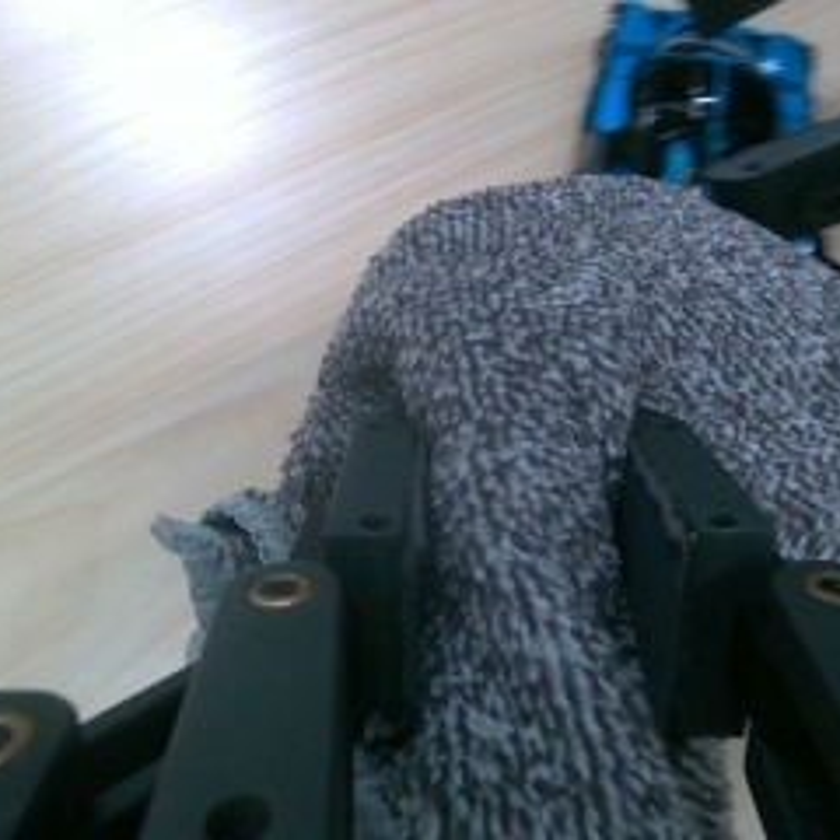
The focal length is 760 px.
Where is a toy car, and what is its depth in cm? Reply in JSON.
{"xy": [698, 85], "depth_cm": 20.2}
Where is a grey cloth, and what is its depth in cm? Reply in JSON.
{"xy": [631, 334], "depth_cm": 9.4}
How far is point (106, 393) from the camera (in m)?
0.180
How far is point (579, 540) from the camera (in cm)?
8.2
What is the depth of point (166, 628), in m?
0.152
